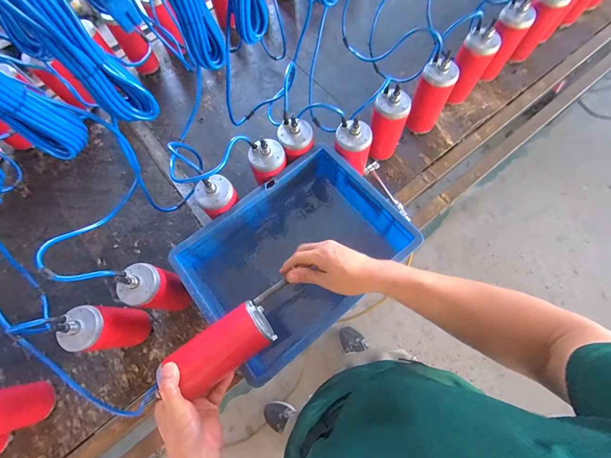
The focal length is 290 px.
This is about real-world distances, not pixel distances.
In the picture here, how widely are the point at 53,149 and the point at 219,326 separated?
34.6 centimetres

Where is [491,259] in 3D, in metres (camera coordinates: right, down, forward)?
(0.894, 0.149, 1.406)

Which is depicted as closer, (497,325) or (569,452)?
(569,452)

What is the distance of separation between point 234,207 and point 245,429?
109.2 cm

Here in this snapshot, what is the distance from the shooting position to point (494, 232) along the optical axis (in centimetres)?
145.1

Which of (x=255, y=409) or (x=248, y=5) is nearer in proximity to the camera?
(x=248, y=5)

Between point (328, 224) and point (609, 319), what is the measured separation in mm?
1451

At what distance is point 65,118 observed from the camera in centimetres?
38.0

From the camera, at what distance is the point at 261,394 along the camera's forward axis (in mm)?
1261

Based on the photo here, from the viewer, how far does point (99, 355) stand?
61.8 cm

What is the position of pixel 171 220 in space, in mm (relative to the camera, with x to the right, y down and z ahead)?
(-339, -21, 723)

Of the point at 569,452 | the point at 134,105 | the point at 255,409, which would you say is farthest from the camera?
the point at 255,409

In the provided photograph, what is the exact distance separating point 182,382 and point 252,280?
0.30 m

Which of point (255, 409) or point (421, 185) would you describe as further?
point (255, 409)

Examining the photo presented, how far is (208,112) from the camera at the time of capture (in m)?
0.83

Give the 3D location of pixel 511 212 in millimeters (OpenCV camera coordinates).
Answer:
(1031, -84, 1467)

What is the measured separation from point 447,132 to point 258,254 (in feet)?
1.96

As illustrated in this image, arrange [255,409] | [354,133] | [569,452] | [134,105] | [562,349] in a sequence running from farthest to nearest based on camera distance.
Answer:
[255,409] → [354,133] → [134,105] → [562,349] → [569,452]

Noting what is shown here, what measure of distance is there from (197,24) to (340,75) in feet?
1.76

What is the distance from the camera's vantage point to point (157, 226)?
722 millimetres

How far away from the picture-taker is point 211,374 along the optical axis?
441 mm

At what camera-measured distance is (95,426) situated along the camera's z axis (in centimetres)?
57.4

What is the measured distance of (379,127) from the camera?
0.68 metres
